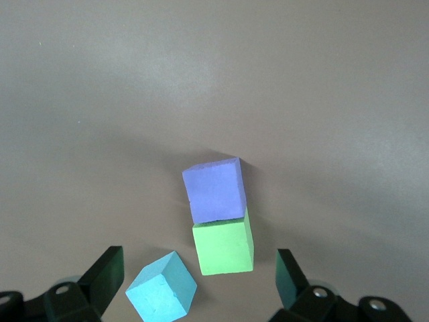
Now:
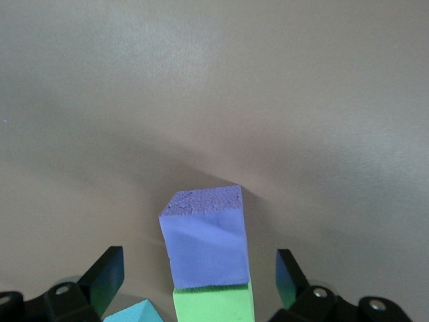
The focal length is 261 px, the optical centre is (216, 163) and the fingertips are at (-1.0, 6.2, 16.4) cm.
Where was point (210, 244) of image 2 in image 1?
[216, 188]
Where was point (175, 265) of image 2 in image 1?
[193, 206]
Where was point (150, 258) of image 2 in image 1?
[176, 217]
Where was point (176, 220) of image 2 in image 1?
[193, 173]
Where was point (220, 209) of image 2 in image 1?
[222, 165]
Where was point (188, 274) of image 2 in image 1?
[202, 211]
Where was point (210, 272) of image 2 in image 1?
[217, 210]
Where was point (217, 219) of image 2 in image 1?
[220, 171]
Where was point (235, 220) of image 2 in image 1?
[232, 171]
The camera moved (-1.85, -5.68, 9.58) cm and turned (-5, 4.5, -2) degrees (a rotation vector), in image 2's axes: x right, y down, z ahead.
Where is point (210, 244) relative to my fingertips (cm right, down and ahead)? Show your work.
Same point in image 1: (216, 188)
Lens distortion: small
With the camera's turn undone = (216, 188) rotated by (5, -4.5, 2) degrees = (195, 165)
Disparity in y = 165 − 244 = -79 px
Pixels from centre = 165 − 163 = 2 px
Depth = (focal length × move down − pixels from centre × move ahead) ÷ disparity = (261 × (-5.68) − 2 × 9.58) ÷ (-79) = (-1482.48 − 19.16) ÷ (-79) = -1501.64 ÷ (-79) = 19.0 cm
Right of the camera = (x − centre x) × depth ÷ focal length = (210 − 216) × 19.0 ÷ 261 = -0.4 cm
Down from the camera = (y − centre y) × depth ÷ focal length = (244 − 163) × 19.0 ÷ 261 = 5.9 cm
Offset = (right, down, depth) − fingertips = (-0.4, 5.9, 19.0) − (-1.0, 6.2, 16.4) = (0.6, -0.3, 2.6) cm
Between the fingers? no
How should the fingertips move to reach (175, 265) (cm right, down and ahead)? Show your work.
Same point in image 1: (193, 206)
Lens distortion: small
With the camera's turn undone = (193, 206) rotated by (5, -4.5, 2) degrees = (171, 182)
Disparity in y = 182 − 265 = -83 px
Pixels from centre = 182 − 163 = 19 px
Depth = (focal length × move down − pixels from centre × move ahead) ÷ disparity = (261 × (-5.68) − 19 × 9.58) ÷ (-83) = (-1482.48 − 182.02) ÷ (-83) = -1664.5 ÷ (-83) = 20.1 cm
Right of the camera = (x − centre x) × depth ÷ focal length = (175 − 216) × 20.1 ÷ 261 = -3.2 cm
Down from the camera = (y − centre y) × depth ÷ focal length = (265 − 163) × 20.1 ÷ 261 = 7.9 cm
Offset = (right, down, depth) − fingertips = (-3.2, 7.9, 20.1) − (-1.0, 6.2, 16.4) = (-2.2, 1.7, 3.7) cm
Between the fingers? no
